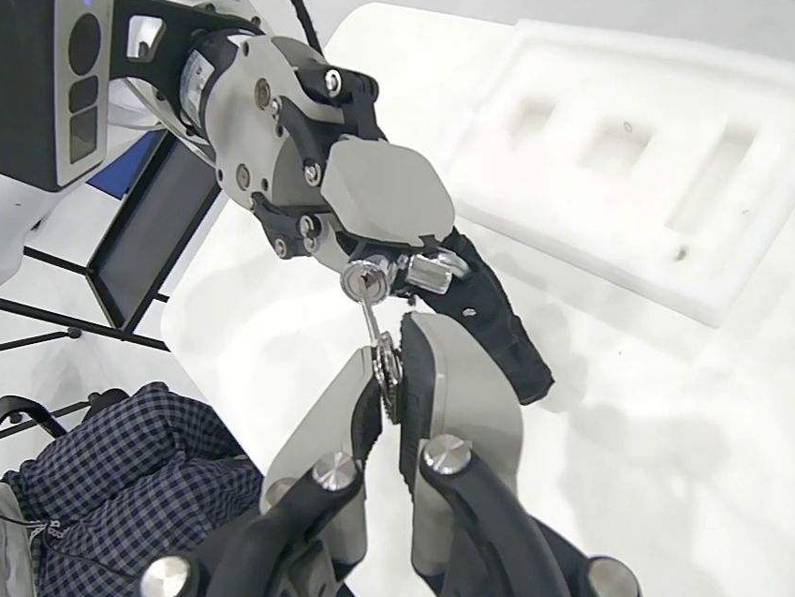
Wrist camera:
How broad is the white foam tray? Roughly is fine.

216 mm

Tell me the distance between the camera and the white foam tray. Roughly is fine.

371 mm

